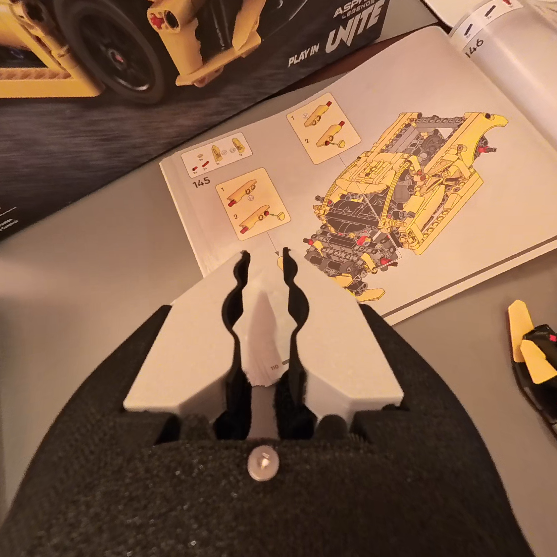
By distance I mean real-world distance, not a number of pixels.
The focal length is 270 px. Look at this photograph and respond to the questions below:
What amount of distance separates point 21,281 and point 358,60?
1.100ft

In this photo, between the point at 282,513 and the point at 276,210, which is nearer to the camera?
the point at 282,513

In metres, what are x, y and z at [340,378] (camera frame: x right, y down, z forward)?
(0.016, 0.026, 0.070)

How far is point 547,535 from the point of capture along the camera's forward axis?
15.0cm

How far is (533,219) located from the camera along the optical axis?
0.580 feet

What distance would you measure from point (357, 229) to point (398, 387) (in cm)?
14.5

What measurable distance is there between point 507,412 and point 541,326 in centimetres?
5.7

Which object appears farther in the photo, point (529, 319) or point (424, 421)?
point (529, 319)

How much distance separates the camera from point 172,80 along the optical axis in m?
0.18

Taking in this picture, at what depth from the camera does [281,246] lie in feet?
0.64

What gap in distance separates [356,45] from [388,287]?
219mm

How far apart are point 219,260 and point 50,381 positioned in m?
0.14

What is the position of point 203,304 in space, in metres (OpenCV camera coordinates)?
(-0.026, 0.009, 0.093)

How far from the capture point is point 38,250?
0.20 m

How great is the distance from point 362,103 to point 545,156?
0.13 meters

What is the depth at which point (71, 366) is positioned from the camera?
0.18 meters

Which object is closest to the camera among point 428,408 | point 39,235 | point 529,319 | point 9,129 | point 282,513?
point 282,513

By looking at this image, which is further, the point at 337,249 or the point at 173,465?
the point at 337,249

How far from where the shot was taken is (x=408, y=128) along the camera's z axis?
20.2cm

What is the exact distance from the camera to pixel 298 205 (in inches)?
7.98

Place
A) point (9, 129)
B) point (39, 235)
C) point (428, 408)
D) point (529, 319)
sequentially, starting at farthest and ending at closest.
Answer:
point (39, 235), point (529, 319), point (9, 129), point (428, 408)

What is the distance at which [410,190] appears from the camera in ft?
0.64

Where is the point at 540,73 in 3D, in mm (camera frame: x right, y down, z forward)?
(189, -149, 199)
